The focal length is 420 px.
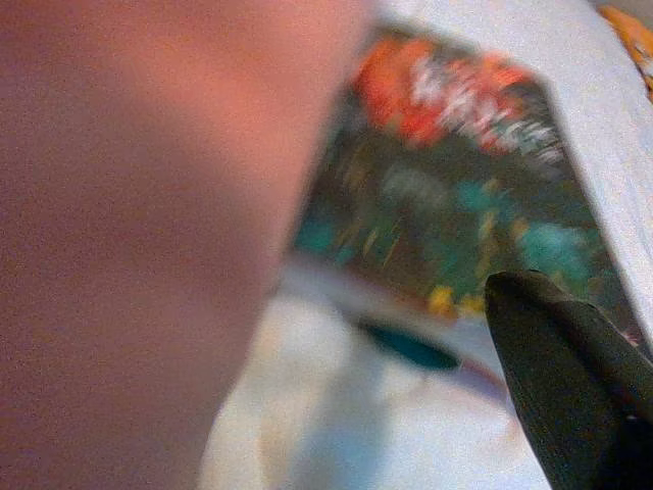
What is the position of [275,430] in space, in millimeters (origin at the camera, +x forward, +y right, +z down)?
(108, -15, 49)

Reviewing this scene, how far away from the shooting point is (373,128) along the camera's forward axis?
6.23 inches

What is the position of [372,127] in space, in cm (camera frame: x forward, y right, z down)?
(15.9, 1.5, -4.6)

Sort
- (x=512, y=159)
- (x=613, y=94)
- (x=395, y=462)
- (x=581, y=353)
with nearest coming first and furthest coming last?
(x=581, y=353)
(x=395, y=462)
(x=512, y=159)
(x=613, y=94)

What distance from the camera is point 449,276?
0.129 m

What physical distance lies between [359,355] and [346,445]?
2.6cm

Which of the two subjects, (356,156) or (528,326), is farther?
(356,156)

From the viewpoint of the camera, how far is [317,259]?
119 millimetres

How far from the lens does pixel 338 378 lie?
123 mm

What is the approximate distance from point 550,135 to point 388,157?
0.325 ft

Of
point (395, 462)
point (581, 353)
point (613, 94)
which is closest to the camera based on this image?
point (581, 353)

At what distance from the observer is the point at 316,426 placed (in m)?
0.114

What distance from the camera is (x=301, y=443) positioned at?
0.110m

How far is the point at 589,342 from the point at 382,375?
0.236 feet

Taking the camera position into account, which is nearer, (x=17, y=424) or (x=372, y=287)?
(x=17, y=424)

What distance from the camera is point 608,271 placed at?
0.504 ft

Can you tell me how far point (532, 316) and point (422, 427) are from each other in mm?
66

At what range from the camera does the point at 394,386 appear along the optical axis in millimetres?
130

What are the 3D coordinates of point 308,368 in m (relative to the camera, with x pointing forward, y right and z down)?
(0.120, -0.007, 0.035)

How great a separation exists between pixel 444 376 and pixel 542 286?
0.068m

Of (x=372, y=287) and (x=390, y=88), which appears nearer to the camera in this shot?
(x=372, y=287)

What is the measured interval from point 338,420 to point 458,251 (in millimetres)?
65

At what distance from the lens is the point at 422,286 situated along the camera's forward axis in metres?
0.125
